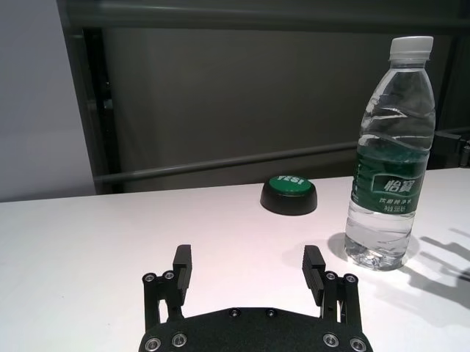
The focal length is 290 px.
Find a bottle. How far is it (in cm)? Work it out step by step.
Position in the image: (399, 120)
Opposite edges: (374, 269), (412, 37)
Size in pixels = √((412 - 374)² + (269 - 37)²) = 235 px
Real size ≈ 22.2 cm
Depth = focal length · real size / size in pixels = 290 · 22.2 / 235 = 27.4 cm
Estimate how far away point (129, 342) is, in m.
0.222
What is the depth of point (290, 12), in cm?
67.0
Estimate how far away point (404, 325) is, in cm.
23.4
